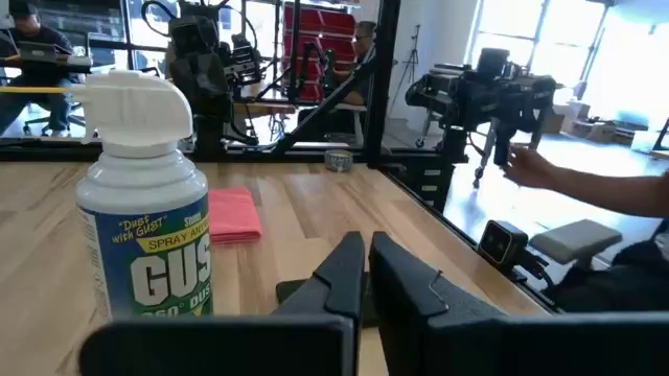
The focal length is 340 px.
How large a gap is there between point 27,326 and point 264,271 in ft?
0.640

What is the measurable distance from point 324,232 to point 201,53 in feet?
1.028

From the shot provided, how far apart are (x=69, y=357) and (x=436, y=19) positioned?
13.223 ft

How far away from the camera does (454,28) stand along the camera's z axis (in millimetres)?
3601

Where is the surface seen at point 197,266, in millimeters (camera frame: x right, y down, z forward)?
(-86, 47, 207)

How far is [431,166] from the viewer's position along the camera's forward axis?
2.713 ft

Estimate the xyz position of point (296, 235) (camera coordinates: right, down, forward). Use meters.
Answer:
(-0.053, 0.058, 0.446)

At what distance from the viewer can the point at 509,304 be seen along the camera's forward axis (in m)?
0.349

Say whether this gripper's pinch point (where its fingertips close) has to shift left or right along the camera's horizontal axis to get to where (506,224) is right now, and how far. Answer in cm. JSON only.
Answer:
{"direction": "right", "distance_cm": 21.1}

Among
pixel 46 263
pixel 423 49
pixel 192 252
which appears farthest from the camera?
pixel 423 49

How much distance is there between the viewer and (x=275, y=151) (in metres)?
0.714

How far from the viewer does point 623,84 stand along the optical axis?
12.355ft

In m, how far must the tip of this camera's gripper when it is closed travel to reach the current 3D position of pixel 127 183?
0.139

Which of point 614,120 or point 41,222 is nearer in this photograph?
point 41,222

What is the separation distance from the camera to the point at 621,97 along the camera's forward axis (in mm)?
3800

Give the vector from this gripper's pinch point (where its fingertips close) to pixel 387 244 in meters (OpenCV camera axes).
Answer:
(0.004, -0.004, -0.017)

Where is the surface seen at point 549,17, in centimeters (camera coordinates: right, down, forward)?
(233.5, -191.2, 367.5)

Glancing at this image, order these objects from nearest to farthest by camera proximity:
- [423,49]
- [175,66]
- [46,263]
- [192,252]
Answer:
[192,252]
[46,263]
[175,66]
[423,49]

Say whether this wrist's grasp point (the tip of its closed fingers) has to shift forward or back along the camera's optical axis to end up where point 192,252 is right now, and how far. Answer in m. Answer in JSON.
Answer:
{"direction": "forward", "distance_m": 0.092}

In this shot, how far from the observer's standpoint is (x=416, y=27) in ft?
11.670

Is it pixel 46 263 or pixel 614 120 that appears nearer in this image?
pixel 46 263

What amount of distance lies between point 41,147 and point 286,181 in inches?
17.31

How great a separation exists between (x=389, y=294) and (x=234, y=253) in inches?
13.58

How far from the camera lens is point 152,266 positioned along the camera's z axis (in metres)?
0.187

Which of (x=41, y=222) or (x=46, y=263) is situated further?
(x=41, y=222)

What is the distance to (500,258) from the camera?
42.6 centimetres

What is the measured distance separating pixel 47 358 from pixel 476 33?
4.239 meters
